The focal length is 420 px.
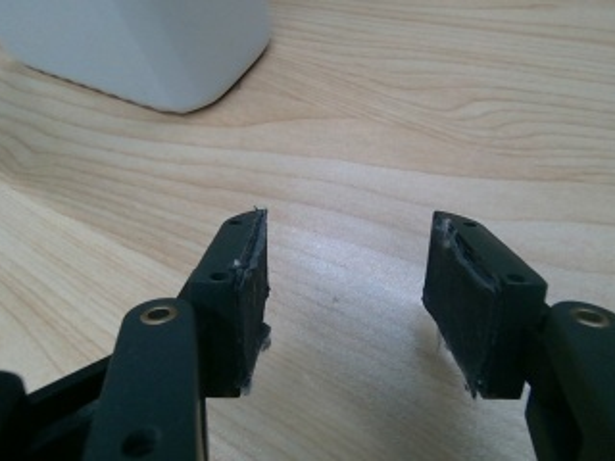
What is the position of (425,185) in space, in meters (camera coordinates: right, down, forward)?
(0.041, -0.015, 0.142)

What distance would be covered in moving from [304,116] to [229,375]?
0.388 feet

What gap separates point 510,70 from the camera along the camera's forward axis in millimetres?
166

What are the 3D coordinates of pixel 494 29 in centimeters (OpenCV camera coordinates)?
(8.3, -8.8, 18.1)

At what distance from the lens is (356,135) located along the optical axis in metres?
0.160

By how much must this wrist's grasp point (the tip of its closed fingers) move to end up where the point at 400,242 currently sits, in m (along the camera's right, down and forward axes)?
(0.019, -0.002, 0.020)

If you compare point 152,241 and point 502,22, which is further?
point 502,22

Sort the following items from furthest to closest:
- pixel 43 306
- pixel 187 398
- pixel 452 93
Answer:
pixel 452 93, pixel 43 306, pixel 187 398

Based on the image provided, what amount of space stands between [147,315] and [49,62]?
7.36 inches

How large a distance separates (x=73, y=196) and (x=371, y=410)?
0.137 meters

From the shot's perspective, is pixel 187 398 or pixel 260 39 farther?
pixel 260 39

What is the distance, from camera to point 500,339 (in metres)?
0.073

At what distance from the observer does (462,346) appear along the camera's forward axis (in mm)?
83

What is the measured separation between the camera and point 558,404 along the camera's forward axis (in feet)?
0.206

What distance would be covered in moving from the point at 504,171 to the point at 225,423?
117 millimetres

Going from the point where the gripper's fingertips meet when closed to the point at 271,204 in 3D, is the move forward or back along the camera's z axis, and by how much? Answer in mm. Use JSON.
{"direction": "forward", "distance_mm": 36}

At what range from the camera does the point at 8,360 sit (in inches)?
5.19

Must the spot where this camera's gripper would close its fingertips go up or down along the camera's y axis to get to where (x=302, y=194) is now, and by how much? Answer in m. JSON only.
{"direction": "up", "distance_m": 0.019}

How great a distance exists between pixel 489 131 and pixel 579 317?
0.327 ft

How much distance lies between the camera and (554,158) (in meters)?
0.140

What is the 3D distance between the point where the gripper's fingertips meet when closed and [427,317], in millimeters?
30

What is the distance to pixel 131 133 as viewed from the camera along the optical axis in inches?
7.12

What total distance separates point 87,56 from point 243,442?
163 millimetres

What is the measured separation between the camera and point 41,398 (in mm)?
62

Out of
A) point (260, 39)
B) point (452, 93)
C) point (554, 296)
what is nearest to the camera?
point (554, 296)

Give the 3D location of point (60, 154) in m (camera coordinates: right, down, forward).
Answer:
(-0.106, -0.033, 0.181)

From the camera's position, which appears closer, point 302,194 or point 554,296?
point 554,296
